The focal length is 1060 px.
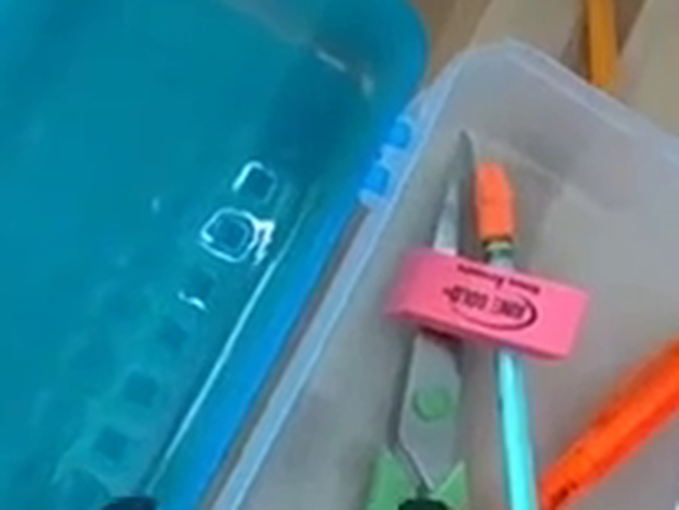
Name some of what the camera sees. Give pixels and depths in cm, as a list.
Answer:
- red pen (618,413): 31.3 cm
- teal pencil (510,439): 29.8 cm
- pink eraser (484,299): 30.4 cm

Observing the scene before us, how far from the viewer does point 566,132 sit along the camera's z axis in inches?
12.63

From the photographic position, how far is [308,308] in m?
0.308

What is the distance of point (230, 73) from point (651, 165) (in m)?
0.123

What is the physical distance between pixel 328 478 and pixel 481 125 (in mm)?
115

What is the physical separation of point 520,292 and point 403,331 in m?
0.035

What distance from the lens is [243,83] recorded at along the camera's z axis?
1.054 ft

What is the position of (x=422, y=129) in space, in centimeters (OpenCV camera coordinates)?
(2.1, -3.3, 29.1)

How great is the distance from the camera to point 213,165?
312 mm

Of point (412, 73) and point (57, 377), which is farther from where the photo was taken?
point (412, 73)

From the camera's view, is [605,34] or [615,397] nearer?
[615,397]

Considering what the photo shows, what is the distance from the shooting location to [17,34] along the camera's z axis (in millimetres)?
307

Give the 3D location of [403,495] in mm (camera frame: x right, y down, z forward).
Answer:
(17, 68, 300)

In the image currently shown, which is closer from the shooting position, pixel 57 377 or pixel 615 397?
pixel 57 377

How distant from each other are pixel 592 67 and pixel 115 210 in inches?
6.26

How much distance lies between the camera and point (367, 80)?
328 mm

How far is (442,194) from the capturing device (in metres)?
0.325

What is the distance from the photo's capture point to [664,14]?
1.207ft
